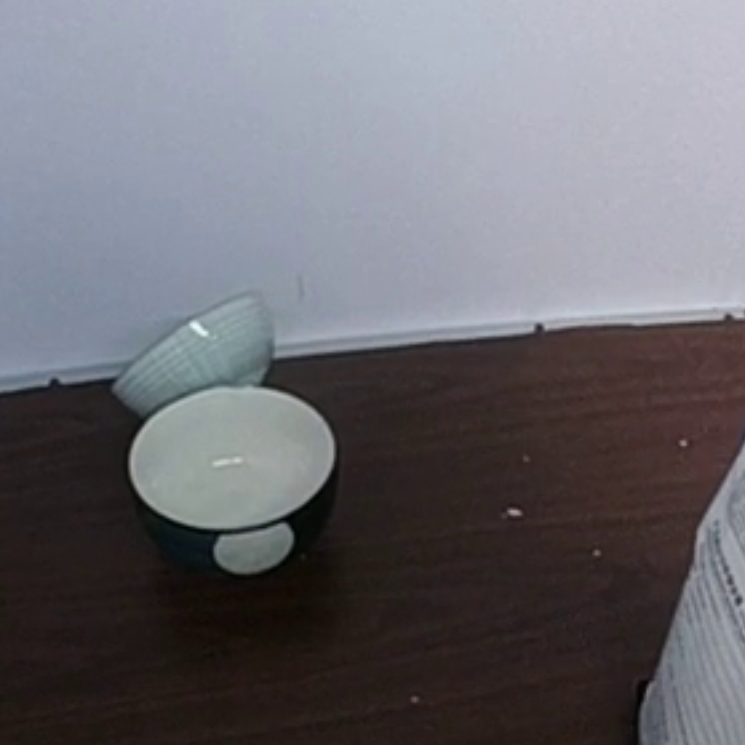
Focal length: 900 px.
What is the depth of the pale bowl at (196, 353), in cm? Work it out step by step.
Real size ≈ 9.6 cm
Edges: (117, 378), (271, 333)
Size in pixels = √((271 − 117)² + (378 − 333)²) = 160 px
Depth = focal length × real size ÷ size in pixels = 900 × 9.6 ÷ 160 = 54.0 cm
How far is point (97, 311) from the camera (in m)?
0.629
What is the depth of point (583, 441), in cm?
55.8
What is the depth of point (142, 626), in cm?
47.1
